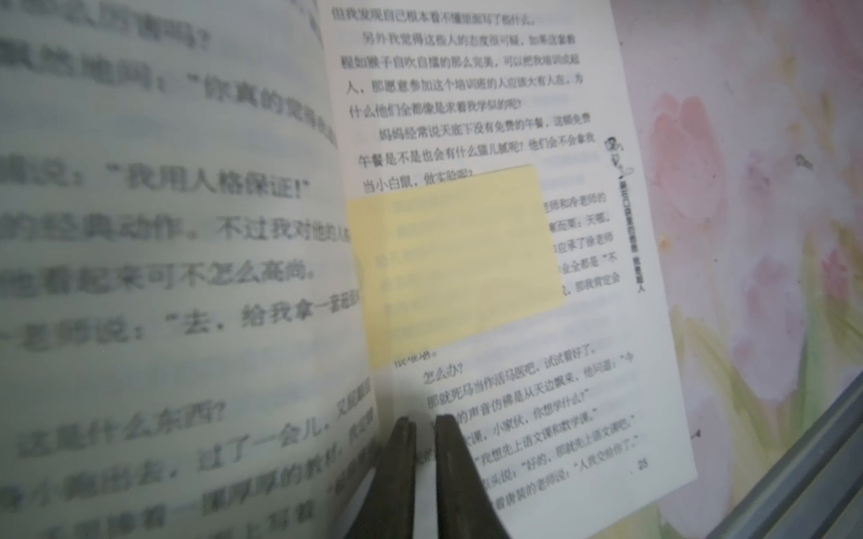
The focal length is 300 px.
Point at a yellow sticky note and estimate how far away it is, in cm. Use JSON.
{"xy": [457, 261], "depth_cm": 11.2}
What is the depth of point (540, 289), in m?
0.122
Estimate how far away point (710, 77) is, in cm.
16.0
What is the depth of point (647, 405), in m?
0.137
